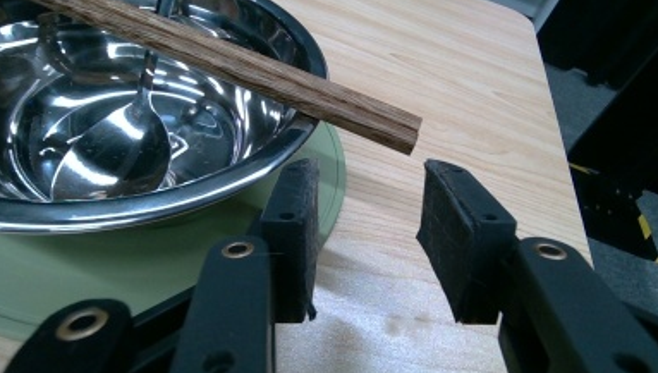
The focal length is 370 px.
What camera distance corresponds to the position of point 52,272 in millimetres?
119

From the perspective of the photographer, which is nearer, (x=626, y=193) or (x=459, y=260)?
(x=459, y=260)

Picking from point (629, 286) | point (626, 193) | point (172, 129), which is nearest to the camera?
point (172, 129)

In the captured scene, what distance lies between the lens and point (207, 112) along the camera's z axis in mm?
164

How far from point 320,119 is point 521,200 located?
0.429 ft

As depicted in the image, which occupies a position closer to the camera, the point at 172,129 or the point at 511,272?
the point at 511,272

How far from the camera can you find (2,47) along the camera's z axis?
0.451 feet

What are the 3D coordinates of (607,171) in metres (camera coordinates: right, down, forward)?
(0.823, -0.046, 1.069)

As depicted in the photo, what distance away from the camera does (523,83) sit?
0.272 meters

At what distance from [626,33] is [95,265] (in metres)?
2.030

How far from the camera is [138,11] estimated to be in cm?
11.7

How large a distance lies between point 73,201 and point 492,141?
0.673ft

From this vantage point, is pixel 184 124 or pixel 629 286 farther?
pixel 629 286

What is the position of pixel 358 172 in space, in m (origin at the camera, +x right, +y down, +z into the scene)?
(0.014, -0.007, 0.178)

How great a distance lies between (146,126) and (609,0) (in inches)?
74.69

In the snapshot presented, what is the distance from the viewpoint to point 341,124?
0.113 meters

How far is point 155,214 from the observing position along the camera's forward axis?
87 mm

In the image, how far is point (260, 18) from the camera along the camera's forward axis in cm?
15.7

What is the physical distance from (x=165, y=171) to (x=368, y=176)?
0.288 feet

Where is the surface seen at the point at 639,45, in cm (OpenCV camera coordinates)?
(130.5, -59.2, 150.1)

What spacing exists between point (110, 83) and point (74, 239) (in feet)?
0.223

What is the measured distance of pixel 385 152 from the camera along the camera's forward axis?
192 millimetres

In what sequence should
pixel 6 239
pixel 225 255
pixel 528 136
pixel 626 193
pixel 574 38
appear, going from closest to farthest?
pixel 225 255, pixel 6 239, pixel 528 136, pixel 626 193, pixel 574 38
